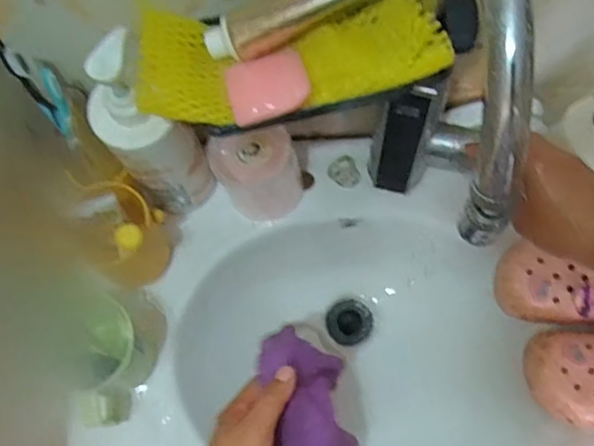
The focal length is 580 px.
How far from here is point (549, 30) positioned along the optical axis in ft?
1.62

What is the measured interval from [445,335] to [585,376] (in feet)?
0.58

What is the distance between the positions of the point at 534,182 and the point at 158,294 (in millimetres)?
388

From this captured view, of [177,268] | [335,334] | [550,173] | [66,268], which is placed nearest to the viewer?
[550,173]

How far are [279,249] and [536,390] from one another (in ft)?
1.08

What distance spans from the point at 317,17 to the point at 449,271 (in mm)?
390

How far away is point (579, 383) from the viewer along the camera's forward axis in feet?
1.75

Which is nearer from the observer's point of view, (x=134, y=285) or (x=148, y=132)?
(x=148, y=132)

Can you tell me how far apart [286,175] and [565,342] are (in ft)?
1.03

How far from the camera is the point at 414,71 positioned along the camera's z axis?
1.327 feet

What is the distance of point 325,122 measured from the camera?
2.138 feet

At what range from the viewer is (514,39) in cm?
24.0

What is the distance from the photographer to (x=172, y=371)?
0.60 metres

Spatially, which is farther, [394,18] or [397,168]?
[397,168]

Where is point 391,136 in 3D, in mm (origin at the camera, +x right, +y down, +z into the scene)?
(89, -81, 541)

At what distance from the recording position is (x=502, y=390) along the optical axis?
642mm

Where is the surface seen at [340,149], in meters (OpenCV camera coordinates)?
(0.050, -0.084, 0.656)

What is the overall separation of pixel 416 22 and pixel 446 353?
0.41 m

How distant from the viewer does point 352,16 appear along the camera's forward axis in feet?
1.46

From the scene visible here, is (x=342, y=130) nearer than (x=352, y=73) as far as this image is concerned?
No

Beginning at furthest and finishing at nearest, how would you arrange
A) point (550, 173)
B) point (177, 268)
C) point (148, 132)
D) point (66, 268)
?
point (177, 268), point (66, 268), point (148, 132), point (550, 173)

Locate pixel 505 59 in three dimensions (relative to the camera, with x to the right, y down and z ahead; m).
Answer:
(0.089, -0.070, 0.244)

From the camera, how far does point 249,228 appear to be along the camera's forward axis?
2.275 feet
